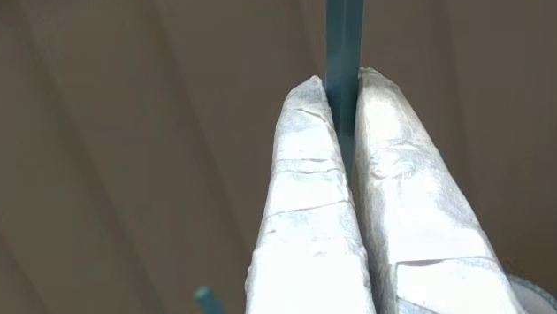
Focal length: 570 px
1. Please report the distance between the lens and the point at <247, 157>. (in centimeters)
About 35.0cm
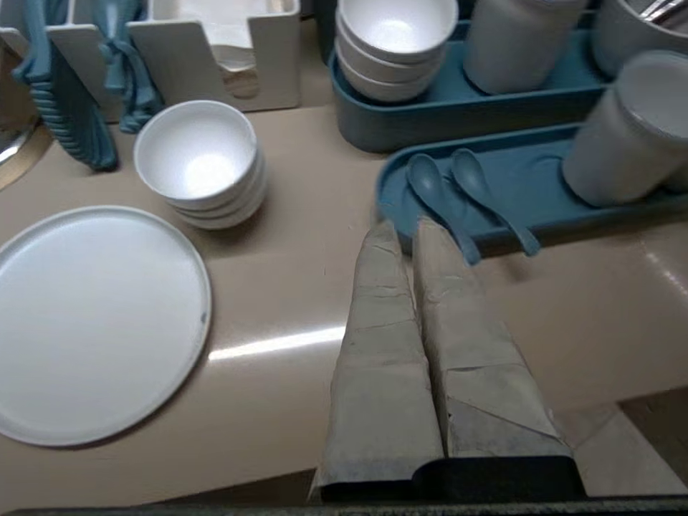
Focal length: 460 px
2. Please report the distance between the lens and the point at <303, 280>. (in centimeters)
About 51.2cm
